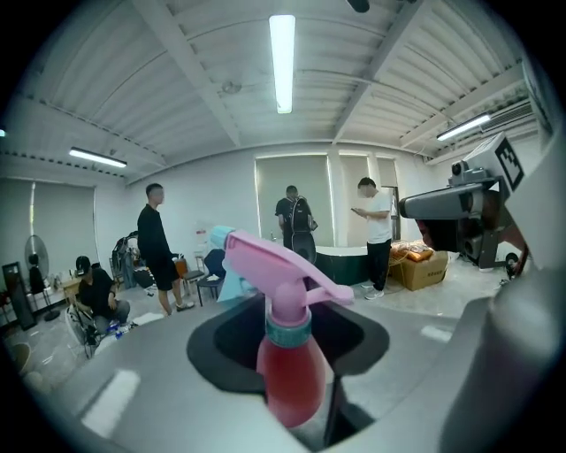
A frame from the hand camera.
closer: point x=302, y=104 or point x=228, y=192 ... point x=302, y=104
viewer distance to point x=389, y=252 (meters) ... 1.47
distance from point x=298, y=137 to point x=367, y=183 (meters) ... 1.58
